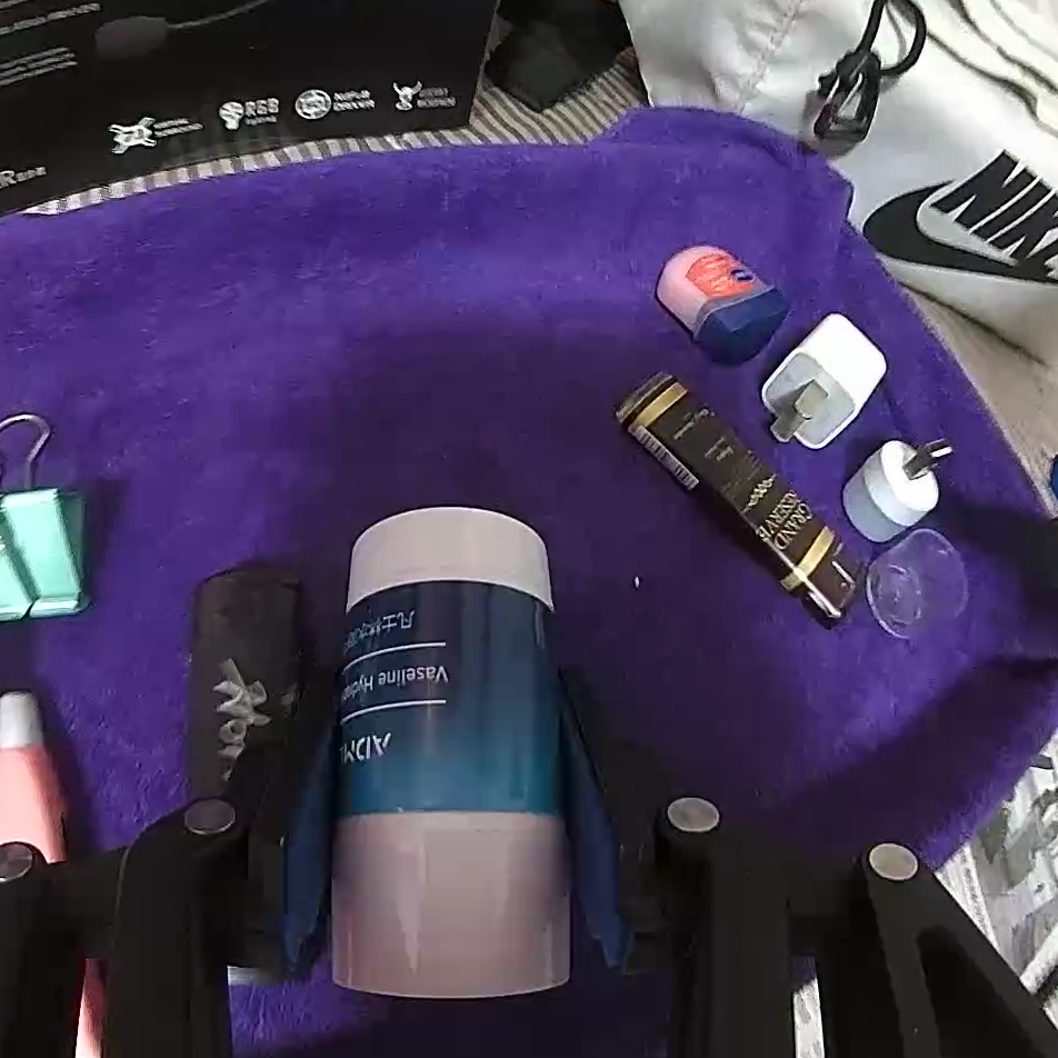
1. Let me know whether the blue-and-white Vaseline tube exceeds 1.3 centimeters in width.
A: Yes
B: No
A
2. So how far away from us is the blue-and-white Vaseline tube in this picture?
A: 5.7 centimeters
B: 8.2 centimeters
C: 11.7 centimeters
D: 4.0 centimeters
B
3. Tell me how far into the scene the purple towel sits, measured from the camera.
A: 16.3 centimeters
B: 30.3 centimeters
A
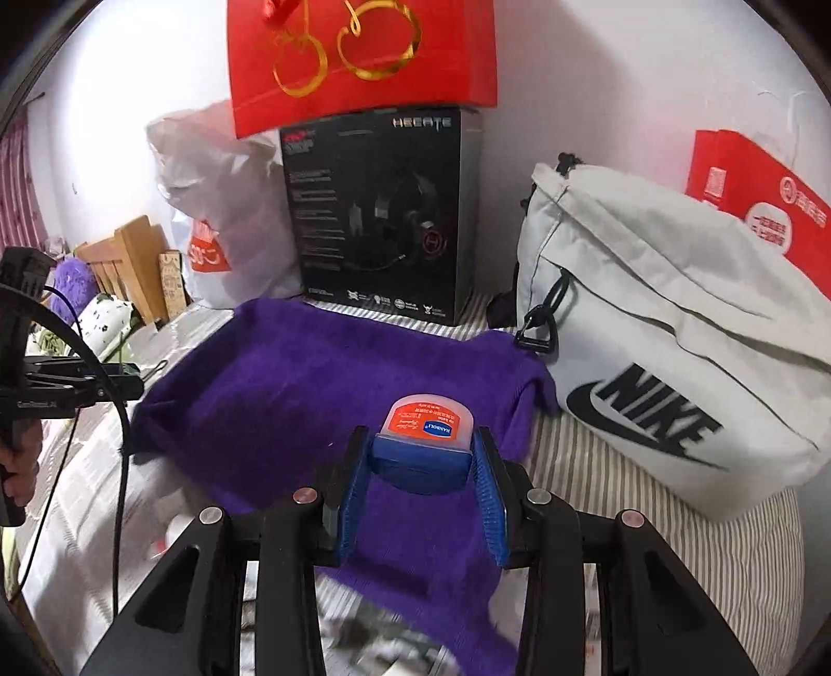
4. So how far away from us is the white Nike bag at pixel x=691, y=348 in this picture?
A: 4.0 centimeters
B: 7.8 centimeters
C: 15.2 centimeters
C
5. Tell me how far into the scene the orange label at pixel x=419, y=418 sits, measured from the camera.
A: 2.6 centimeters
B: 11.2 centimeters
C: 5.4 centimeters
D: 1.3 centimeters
B
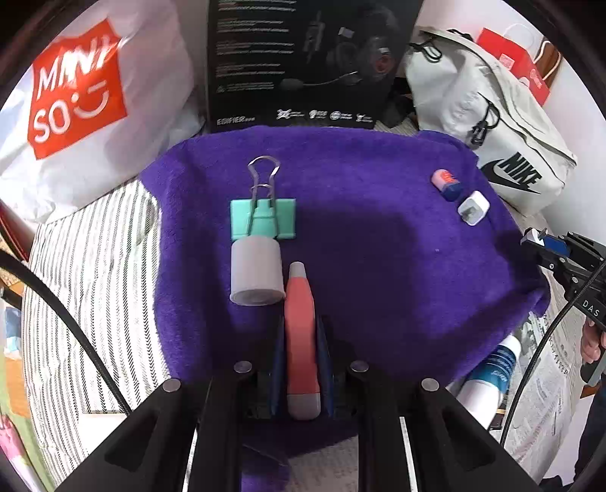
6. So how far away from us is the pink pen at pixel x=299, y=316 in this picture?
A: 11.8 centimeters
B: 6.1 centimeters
A
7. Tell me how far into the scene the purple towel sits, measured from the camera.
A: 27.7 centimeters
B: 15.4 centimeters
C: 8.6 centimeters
B
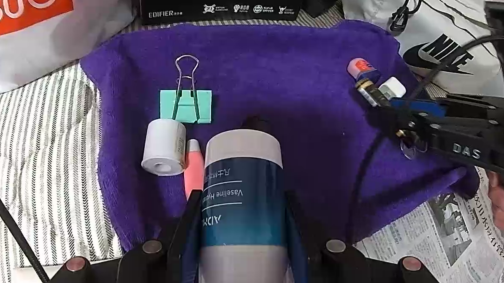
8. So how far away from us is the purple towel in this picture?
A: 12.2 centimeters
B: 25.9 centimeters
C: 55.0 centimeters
B
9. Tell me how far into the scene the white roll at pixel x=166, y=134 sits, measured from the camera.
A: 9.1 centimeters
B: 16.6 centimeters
B
